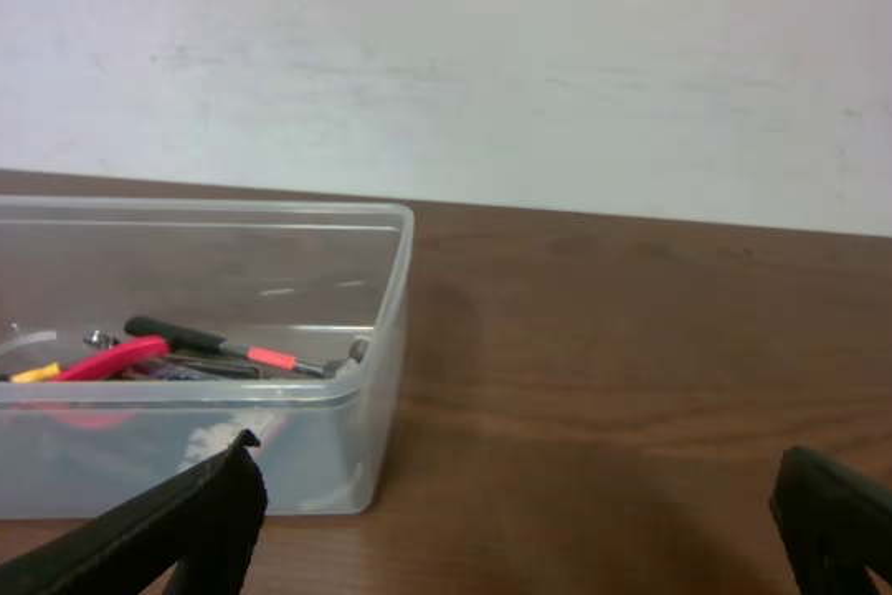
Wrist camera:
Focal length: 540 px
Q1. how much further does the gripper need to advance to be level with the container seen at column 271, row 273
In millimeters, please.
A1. Around 272 millimeters.

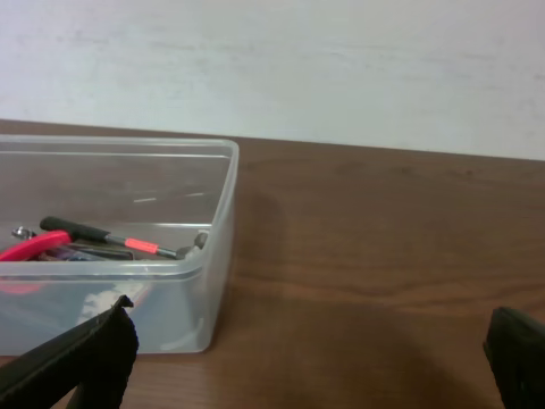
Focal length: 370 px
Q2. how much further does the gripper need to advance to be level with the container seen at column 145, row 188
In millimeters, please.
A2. Around 272 millimeters.

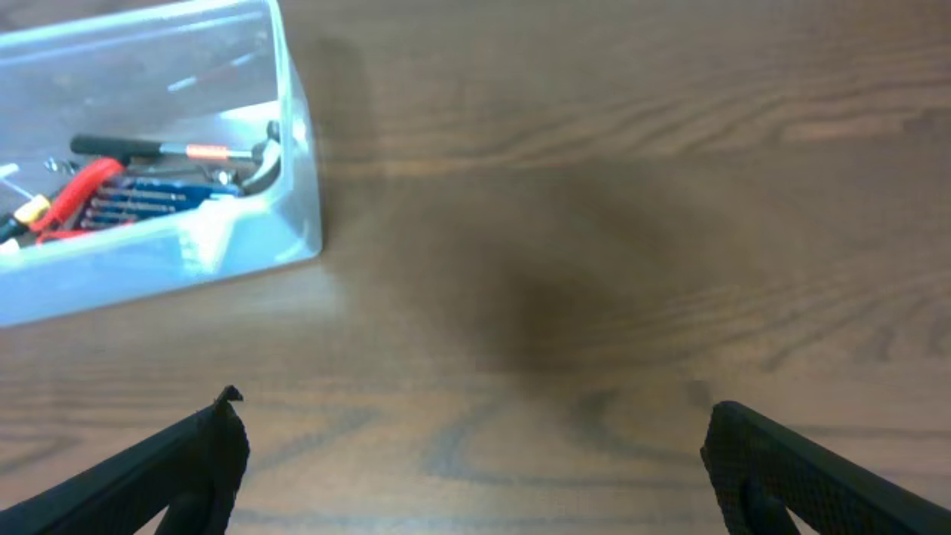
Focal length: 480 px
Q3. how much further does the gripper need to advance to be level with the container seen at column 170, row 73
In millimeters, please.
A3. Around 323 millimeters.

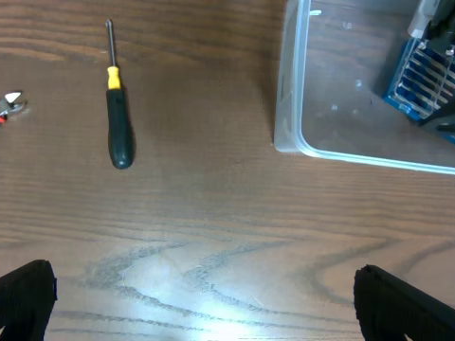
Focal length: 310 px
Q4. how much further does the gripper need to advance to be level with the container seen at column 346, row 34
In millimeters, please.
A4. Around 285 millimeters.

